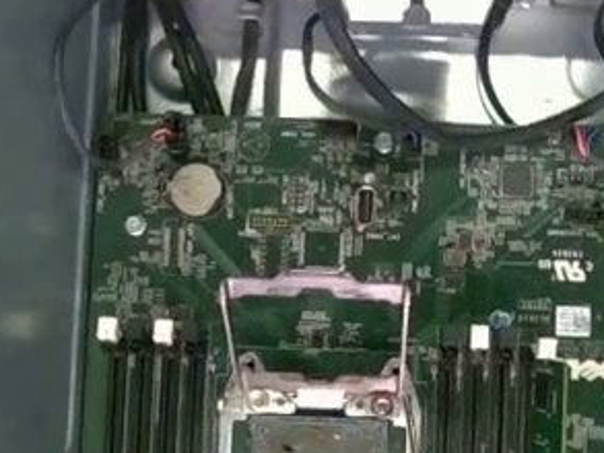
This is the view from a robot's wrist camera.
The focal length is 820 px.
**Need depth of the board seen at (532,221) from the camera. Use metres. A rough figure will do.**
0.31 metres.

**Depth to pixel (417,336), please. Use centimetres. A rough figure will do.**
31 centimetres.

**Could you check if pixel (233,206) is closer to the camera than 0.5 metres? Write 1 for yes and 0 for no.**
1

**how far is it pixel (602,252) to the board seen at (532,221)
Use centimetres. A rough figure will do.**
3 centimetres.

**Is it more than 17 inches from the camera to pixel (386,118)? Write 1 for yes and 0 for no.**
0

